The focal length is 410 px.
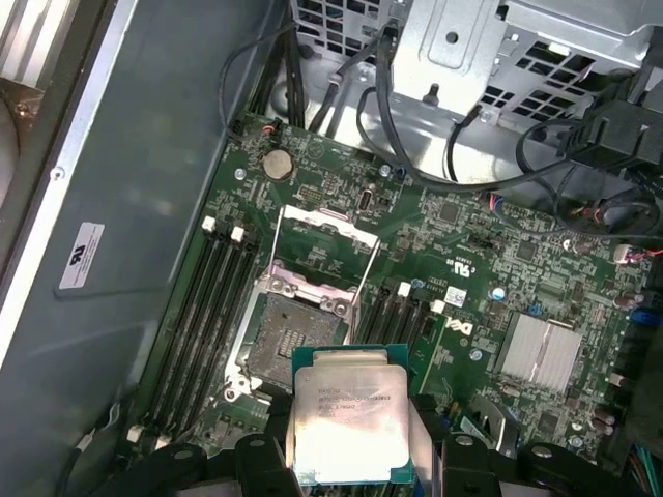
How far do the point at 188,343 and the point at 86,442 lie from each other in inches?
3.16

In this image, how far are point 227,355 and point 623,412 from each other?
0.875 ft

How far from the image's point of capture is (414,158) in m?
0.299

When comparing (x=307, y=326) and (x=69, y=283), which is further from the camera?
(x=307, y=326)

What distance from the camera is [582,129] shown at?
0.222 metres

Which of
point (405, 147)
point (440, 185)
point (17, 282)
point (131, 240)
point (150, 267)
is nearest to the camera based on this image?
point (17, 282)

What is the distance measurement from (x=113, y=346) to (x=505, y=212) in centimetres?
26.3

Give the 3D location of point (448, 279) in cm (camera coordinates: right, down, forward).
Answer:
(8.1, 1.8, 28.2)

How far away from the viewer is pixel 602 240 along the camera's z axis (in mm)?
279

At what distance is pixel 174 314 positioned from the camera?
0.933 feet

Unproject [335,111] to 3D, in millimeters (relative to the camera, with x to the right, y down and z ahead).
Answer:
(4, -105, 303)

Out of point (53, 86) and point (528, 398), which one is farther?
point (528, 398)

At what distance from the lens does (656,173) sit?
0.706 feet

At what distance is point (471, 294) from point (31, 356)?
0.813 feet

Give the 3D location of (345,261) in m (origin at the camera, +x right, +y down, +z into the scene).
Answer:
(0.011, 0.006, 0.283)

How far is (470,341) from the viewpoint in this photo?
0.279 m

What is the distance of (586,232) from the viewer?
0.272 meters

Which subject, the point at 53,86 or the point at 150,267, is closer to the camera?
the point at 53,86

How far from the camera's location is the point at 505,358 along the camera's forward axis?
10.64 inches

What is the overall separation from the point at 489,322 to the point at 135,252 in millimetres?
227

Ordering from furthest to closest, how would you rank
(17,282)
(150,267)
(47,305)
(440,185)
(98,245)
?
(440,185) → (150,267) → (98,245) → (47,305) → (17,282)

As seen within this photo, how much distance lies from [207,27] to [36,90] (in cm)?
18.6

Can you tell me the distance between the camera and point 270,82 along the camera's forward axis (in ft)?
1.000
